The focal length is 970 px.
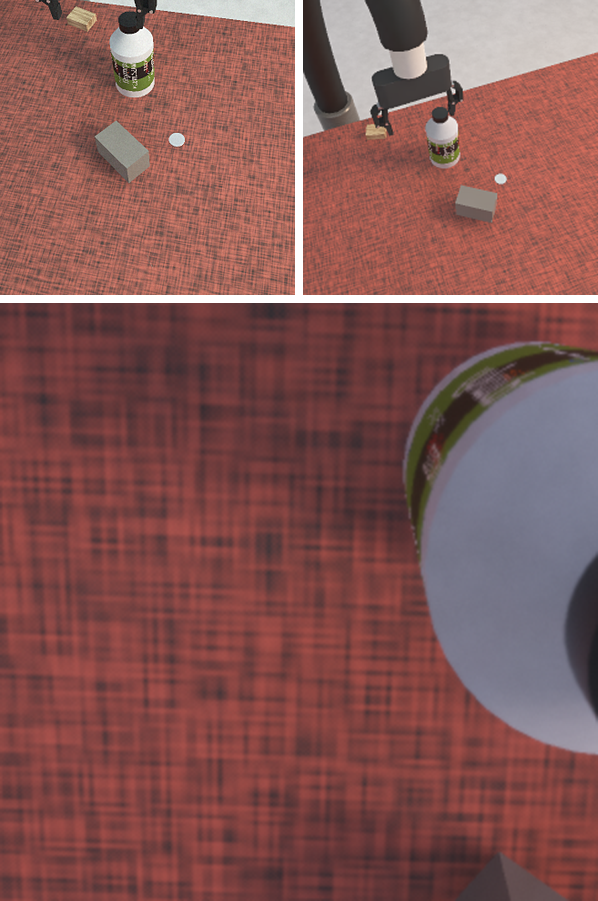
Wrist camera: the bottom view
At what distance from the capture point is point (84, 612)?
0.828 ft

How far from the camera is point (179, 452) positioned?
9.39 inches

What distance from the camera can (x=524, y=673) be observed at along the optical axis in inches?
5.35

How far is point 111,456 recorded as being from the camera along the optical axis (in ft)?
0.787

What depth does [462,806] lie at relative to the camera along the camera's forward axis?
26.2 cm

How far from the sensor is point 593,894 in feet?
0.876

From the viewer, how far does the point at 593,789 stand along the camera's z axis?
25.8 centimetres

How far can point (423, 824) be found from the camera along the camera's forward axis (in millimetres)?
264
